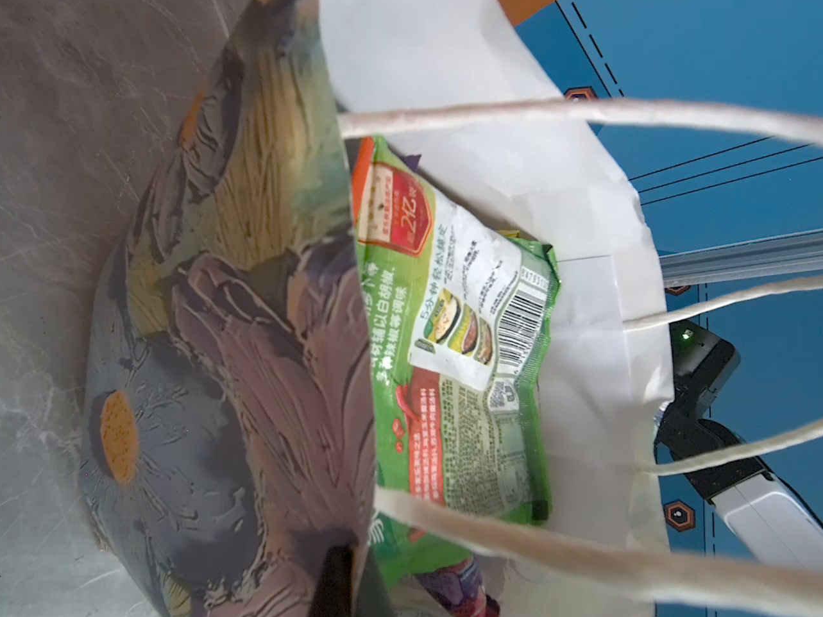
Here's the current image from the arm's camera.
- how far do I still have to push forward to be even with the green packet at [458, 287]
Report lengths in inches. Answer in a sentence.
- Along the tool axis, the green packet at [458, 287] sits beyond the tool tip by 3.2 inches.
- Align with the green packet at [458, 287]: left or right? Answer in a sentence.
- With the gripper as reference, the green packet at [458, 287] sits to the right.
- Compute the up-down displacement of the green packet at [458, 287] from the gripper's pointing axis in the gripper frame. Report lengths in inches. Answer in a sentence.
- In gripper coordinates, the vertical delta from the gripper's pointing axis to the green packet at [458, 287] is 1.2 inches up.
